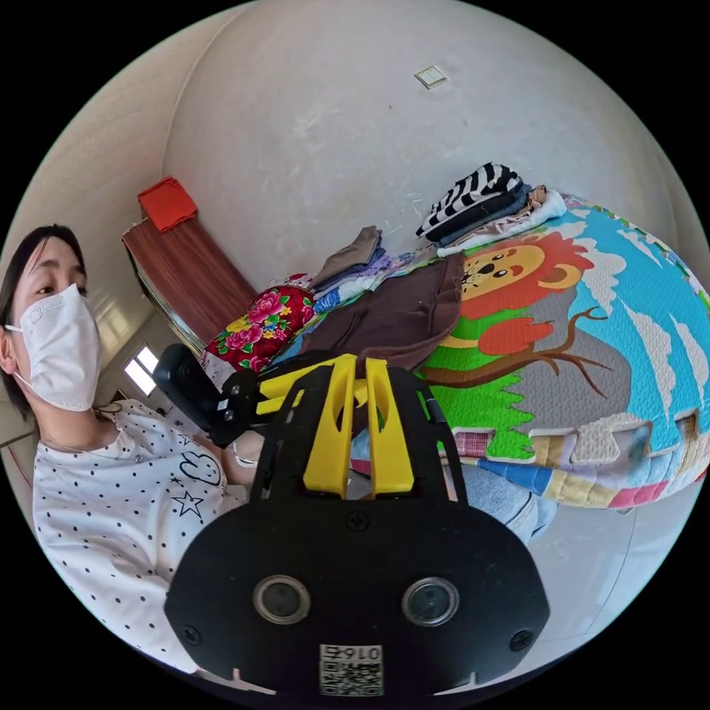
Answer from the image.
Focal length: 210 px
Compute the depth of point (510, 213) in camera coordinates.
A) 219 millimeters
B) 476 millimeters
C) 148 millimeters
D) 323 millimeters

B

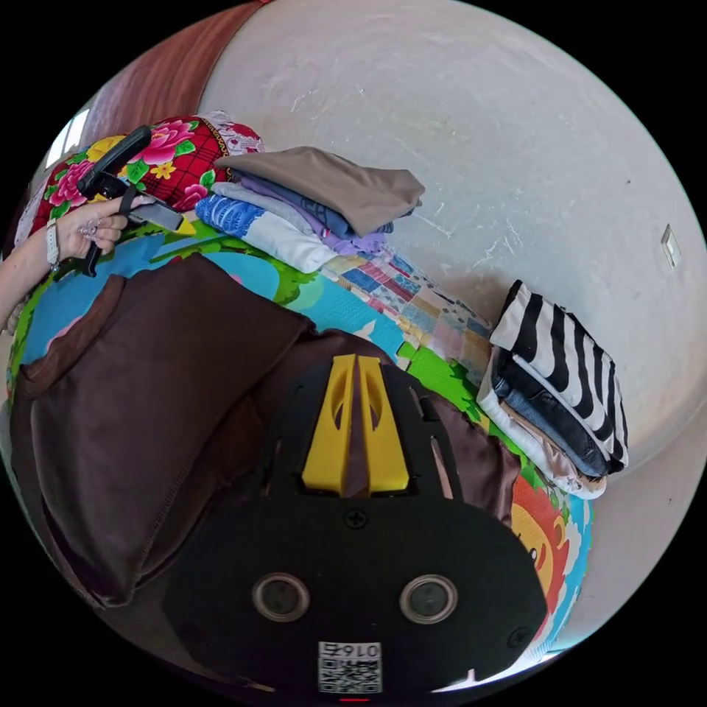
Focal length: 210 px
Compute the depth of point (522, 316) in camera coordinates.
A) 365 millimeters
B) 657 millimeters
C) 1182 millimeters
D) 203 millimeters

A

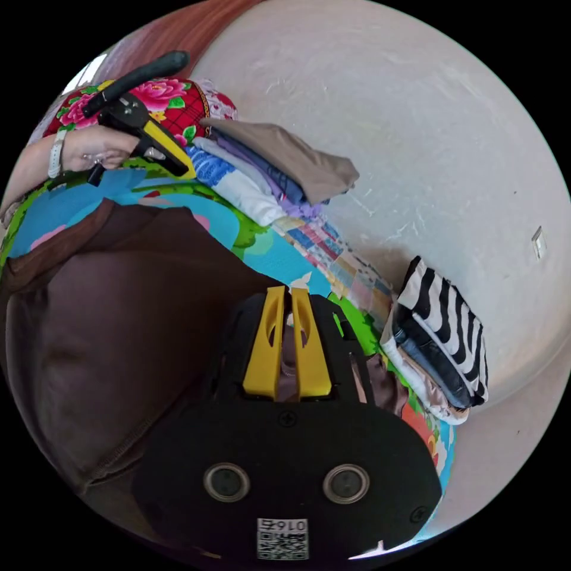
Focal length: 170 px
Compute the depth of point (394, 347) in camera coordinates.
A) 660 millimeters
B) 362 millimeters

B

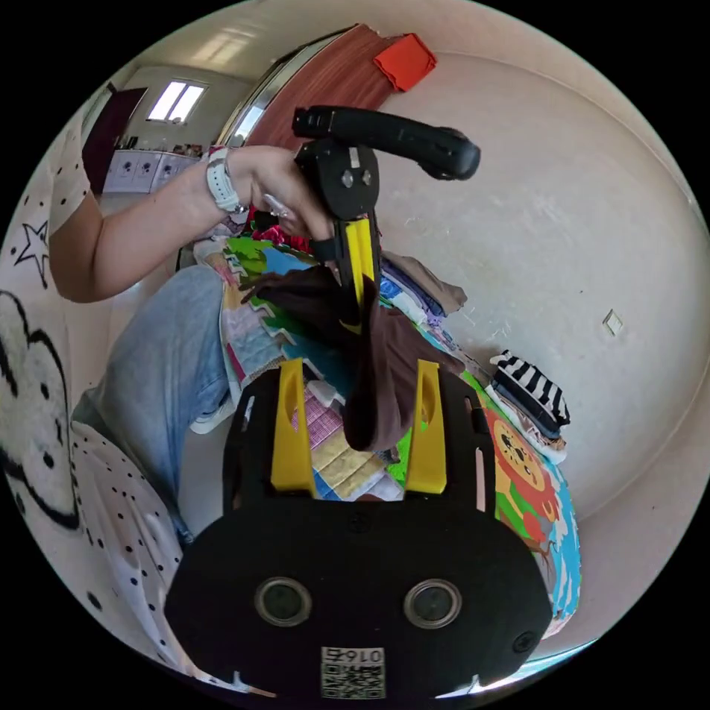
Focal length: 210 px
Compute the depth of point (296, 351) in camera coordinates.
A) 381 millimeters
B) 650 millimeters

A

